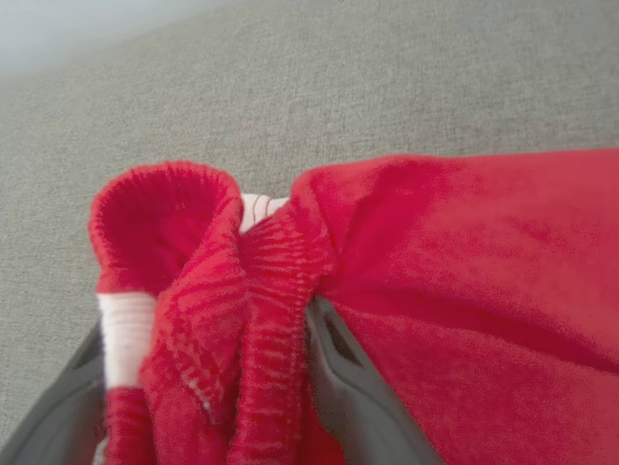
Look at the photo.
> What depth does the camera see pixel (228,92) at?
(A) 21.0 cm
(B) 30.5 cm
(A)
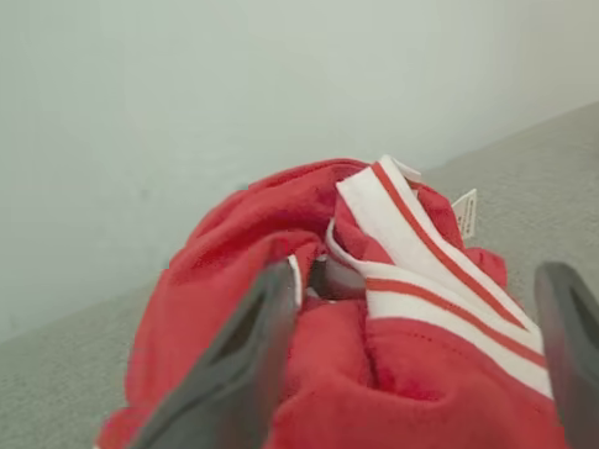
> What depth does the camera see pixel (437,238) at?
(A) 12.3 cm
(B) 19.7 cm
(B)
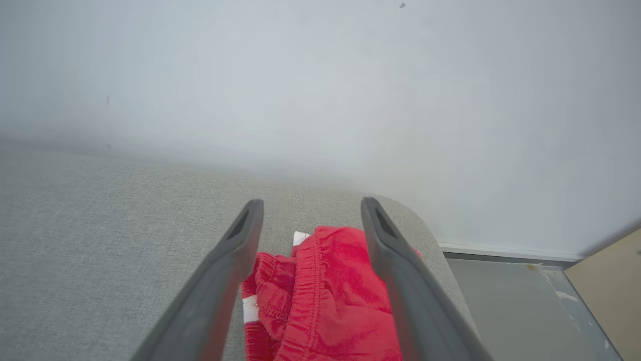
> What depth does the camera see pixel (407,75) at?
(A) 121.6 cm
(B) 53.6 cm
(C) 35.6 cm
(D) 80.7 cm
(C)
